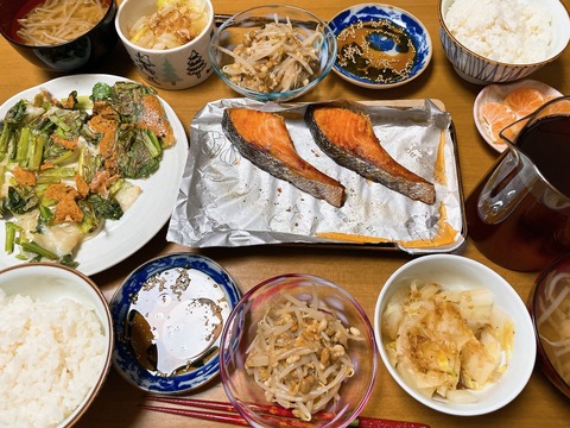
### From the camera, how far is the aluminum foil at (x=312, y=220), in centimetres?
The aluminum foil at (x=312, y=220) sits about 60.9 centimetres away.

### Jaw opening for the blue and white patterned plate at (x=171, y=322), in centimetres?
About 10.7 centimetres.

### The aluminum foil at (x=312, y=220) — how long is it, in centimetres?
Approximately 23.1 centimetres.

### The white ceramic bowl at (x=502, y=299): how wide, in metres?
It's about 0.118 metres across.

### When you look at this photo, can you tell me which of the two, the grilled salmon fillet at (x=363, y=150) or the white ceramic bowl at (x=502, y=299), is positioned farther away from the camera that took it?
My answer is the grilled salmon fillet.

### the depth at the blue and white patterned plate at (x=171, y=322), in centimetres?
55.3 centimetres or so.

